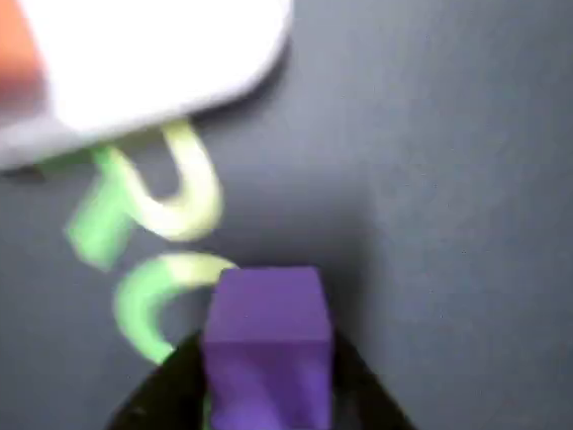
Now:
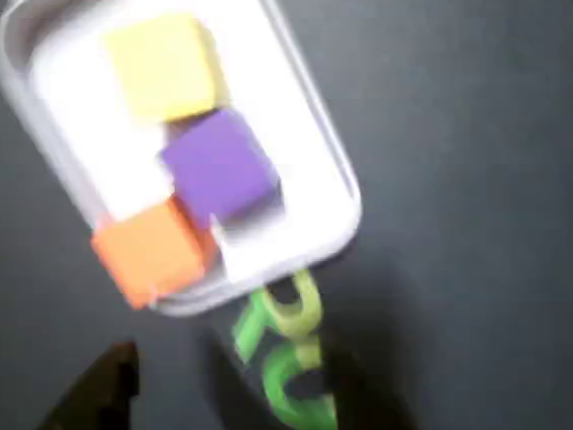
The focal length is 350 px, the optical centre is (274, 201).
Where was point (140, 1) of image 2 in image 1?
out of view
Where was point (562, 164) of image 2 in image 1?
out of view
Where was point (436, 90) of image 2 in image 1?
out of view
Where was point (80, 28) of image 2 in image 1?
out of view
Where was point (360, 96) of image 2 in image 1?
out of view
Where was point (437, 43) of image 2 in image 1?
out of view
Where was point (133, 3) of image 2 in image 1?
out of view
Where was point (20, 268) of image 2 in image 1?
out of view
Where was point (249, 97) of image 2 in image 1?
out of view
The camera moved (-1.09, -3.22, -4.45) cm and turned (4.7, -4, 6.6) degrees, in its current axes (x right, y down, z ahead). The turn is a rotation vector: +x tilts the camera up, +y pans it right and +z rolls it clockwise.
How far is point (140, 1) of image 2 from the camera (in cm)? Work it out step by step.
In image 1: out of view, so can't triangulate
Estimated depth ≈ 14.7 cm
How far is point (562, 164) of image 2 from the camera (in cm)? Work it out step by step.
In image 1: out of view, so can't triangulate
Estimated depth ≈ 14.7 cm
